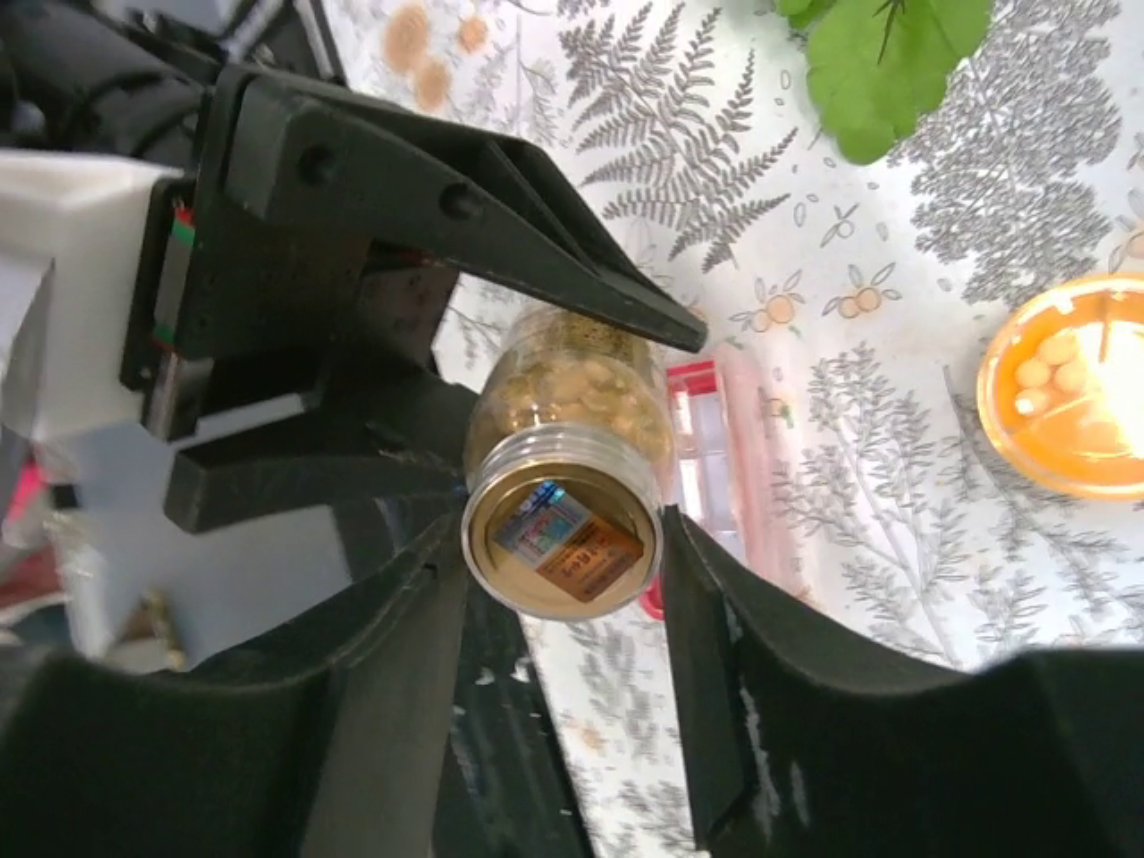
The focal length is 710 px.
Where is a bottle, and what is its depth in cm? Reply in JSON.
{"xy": [569, 451], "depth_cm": 13.1}
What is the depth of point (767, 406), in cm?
31.2
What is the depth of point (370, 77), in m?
0.45
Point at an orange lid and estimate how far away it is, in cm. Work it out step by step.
Location: (1062, 370)
Edges: (1060, 286), (1060, 490)
Size in pixels = 490 - 286 = 204 px
True size: about 7.0 cm
Distance = focal length * true size / size in pixels = 710 * 7.0 / 204 = 24.4 cm
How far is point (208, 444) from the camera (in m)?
0.16
